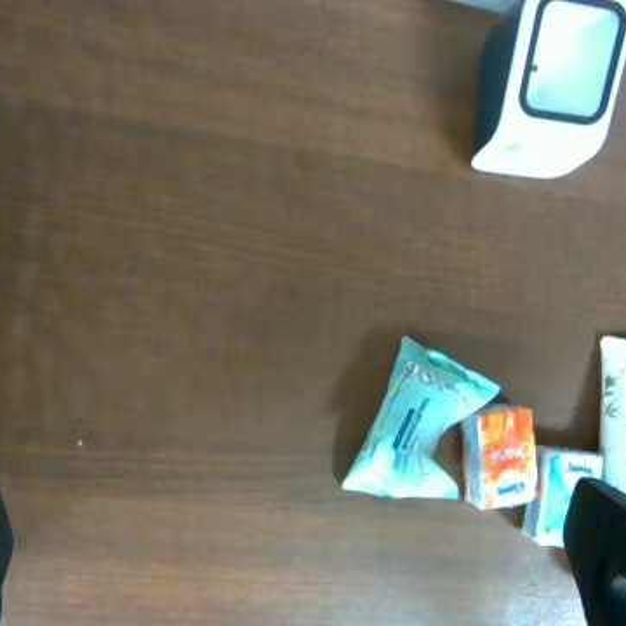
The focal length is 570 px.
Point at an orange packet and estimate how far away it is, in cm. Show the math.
Location: (501, 459)
Edges: (497, 405), (502, 506)
Size in pixels = √((502 - 497)² + (506 - 405)²) = 101 px
Actual size ≈ 7.9 cm
Depth = focal length · actual size / size in pixels = 570 · 7.9 / 101 = 44.6 cm
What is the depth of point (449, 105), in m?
0.47
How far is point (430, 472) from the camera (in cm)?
41.3
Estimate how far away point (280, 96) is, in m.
0.45
